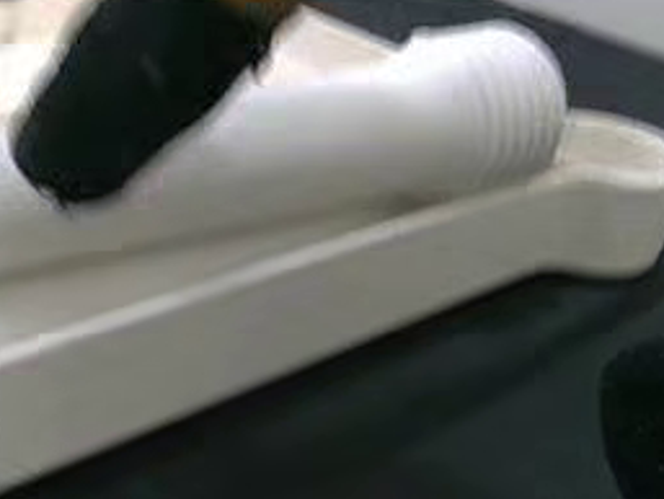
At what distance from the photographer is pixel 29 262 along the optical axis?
0.201m

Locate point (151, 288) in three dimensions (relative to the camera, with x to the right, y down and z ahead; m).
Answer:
(-0.037, 0.008, 0.216)

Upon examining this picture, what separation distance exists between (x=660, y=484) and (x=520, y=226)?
19.7 centimetres

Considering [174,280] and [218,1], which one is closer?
[218,1]

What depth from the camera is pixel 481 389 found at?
263 mm

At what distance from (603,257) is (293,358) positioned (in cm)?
11.7

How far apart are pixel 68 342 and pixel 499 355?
0.409 ft

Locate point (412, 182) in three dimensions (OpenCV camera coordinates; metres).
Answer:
(0.019, -0.016, 0.259)

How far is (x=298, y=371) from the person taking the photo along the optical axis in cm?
25.5

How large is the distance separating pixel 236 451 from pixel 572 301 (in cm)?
12.8

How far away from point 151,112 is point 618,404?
95 millimetres

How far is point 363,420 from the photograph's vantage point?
24.4cm

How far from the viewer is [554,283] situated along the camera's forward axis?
322mm

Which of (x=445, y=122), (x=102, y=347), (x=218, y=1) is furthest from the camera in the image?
(x=445, y=122)

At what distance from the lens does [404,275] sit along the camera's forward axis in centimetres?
26.1

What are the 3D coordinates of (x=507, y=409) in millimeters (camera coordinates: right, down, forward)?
(41, 39, 257)

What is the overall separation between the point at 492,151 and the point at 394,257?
1.65 inches

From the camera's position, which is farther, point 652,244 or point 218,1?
point 652,244

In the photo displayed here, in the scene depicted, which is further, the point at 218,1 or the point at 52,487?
the point at 52,487

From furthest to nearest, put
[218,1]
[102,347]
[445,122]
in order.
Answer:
[445,122] → [102,347] → [218,1]

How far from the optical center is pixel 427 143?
0.259m

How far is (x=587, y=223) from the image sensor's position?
1.014 feet

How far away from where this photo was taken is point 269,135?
0.233 metres
